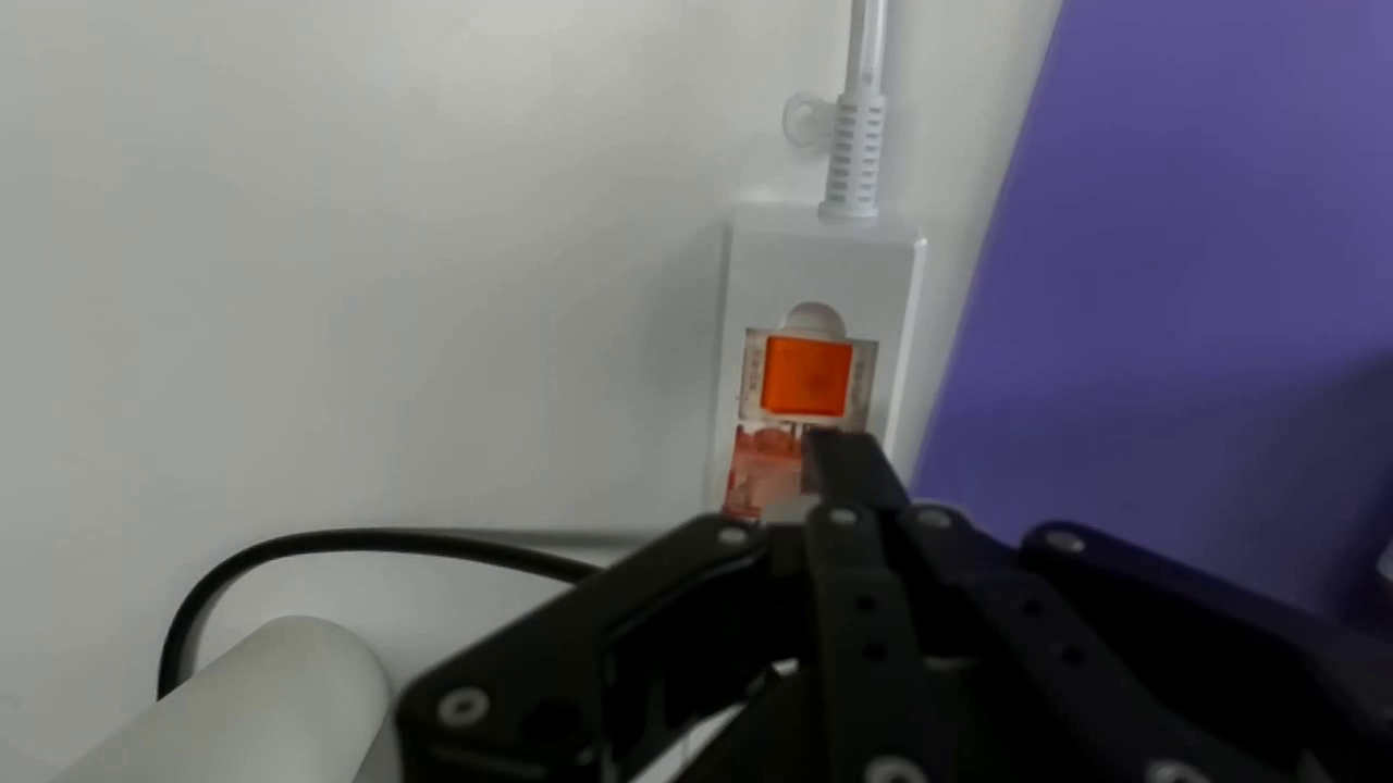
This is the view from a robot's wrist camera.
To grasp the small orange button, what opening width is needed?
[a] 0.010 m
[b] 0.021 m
b
